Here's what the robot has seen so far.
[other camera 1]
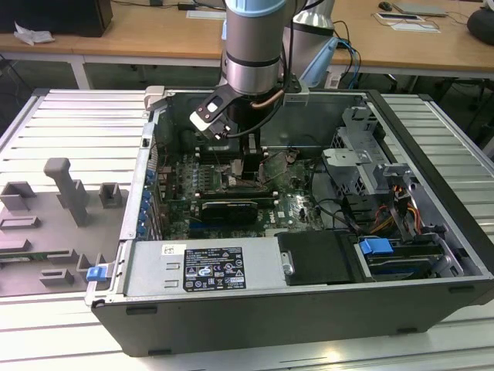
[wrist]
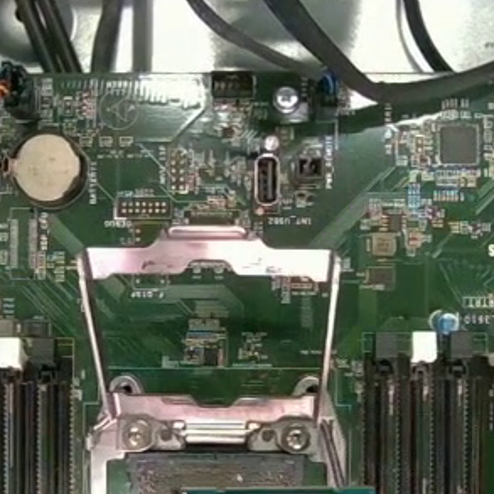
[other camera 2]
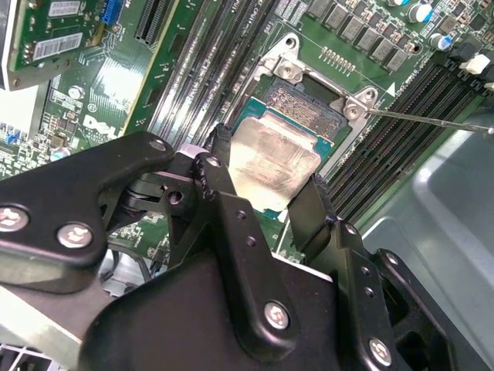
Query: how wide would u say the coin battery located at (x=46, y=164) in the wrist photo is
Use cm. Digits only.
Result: 2.3
